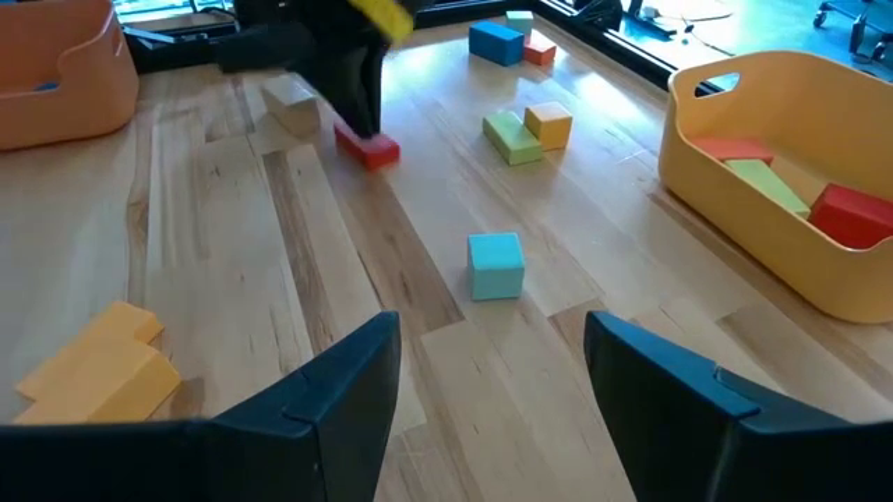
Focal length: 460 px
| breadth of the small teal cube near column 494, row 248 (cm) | 3 |
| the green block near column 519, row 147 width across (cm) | 3 |
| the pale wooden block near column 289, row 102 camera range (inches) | 16 |
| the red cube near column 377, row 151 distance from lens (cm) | 37 |
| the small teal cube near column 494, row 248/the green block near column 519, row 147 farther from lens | green block |
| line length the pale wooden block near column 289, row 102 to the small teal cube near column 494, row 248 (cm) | 25 |
